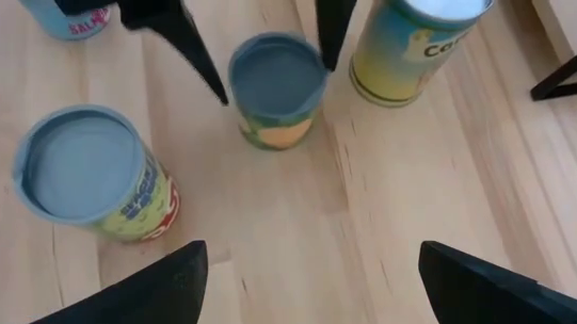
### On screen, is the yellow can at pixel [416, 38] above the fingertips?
Yes.

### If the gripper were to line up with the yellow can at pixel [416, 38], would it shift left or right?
Should be right.

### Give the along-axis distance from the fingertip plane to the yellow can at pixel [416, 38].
The yellow can at pixel [416, 38] is 0.138 meters ahead.

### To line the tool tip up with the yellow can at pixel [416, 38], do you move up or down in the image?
It has to go up to point at the yellow can at pixel [416, 38].

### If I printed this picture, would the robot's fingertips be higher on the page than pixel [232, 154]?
No.

